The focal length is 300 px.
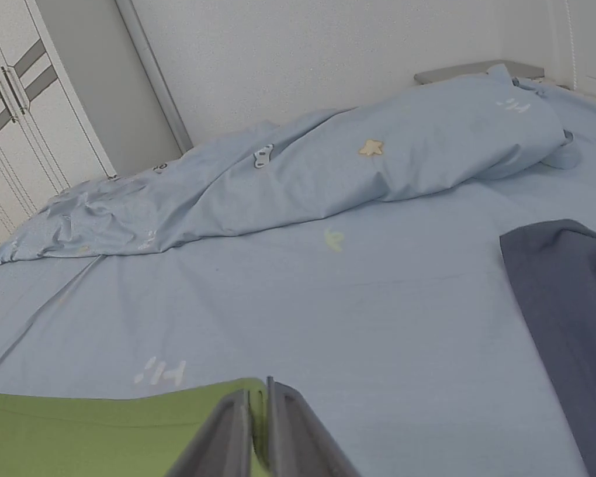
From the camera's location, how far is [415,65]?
1138 mm

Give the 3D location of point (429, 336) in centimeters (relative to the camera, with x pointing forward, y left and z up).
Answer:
(21.1, -9.8, -7.1)

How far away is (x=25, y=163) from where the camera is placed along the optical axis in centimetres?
109.6

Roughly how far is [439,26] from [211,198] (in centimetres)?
122.7

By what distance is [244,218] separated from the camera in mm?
416

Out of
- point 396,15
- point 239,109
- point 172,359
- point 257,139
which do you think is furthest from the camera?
point 239,109

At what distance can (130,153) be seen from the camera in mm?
1151

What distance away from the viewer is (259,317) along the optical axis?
0.273 m

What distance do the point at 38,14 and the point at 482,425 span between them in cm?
151.3

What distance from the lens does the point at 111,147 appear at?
41.27 inches

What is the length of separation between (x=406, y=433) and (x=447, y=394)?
0.036m

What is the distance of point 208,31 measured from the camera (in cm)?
116.6

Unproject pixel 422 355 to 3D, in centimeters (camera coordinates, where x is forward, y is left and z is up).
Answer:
(20.1, -8.8, -8.1)

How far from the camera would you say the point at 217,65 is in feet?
4.109

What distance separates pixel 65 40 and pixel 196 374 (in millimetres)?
1332

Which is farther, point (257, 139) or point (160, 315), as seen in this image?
point (257, 139)

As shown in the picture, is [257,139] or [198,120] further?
[198,120]

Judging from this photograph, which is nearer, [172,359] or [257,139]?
[172,359]

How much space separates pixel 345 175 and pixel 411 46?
108.4cm

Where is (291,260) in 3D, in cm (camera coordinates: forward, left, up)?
(33.7, 0.7, -2.4)

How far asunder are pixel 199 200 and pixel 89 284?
0.228 metres

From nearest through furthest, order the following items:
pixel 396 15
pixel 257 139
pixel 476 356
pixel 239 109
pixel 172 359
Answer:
pixel 476 356, pixel 172 359, pixel 257 139, pixel 396 15, pixel 239 109

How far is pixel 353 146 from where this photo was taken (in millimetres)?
410
